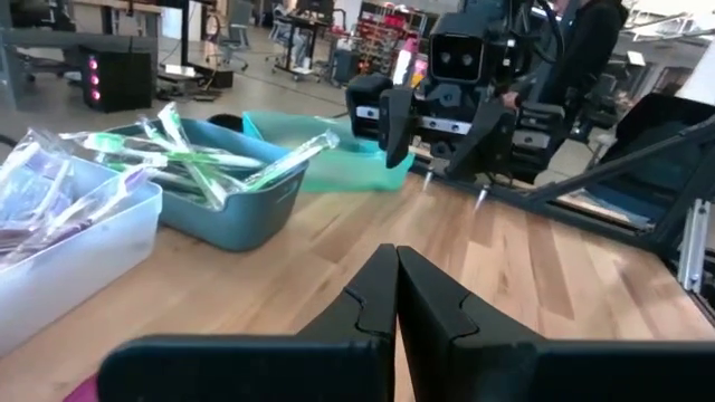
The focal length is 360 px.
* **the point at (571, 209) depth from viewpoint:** 70.2cm.
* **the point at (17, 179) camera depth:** 30.0cm.
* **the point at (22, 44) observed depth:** 269.0cm.
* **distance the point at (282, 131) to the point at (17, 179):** 41.3cm.
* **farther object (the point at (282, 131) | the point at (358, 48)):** The point at (358, 48).
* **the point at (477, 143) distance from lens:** 27.5cm.
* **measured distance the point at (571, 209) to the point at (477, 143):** 53.8cm.
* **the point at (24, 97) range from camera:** 286.9cm.
